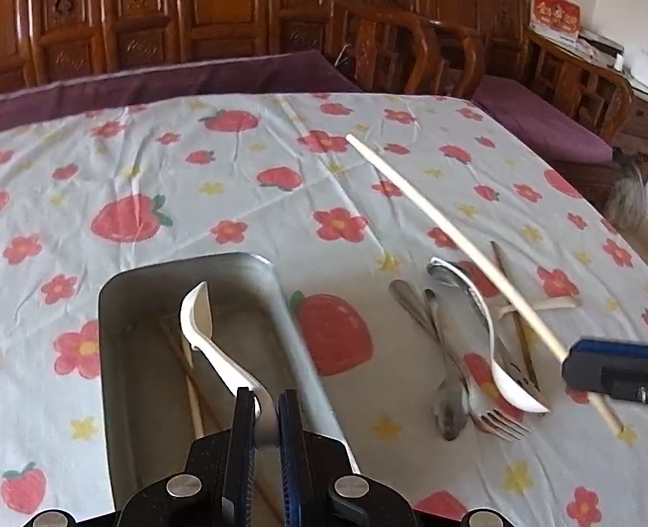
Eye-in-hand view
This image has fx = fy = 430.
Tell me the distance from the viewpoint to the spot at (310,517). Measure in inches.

About 2.7 in.

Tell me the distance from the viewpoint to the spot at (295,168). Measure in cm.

The camera is 50.2 cm from the spot at (295,168).

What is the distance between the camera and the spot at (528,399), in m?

Roughly 0.269 m.

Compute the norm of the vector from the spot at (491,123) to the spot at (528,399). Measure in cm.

I get 60.8 cm.

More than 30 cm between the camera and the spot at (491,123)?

Yes

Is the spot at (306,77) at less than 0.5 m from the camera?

No

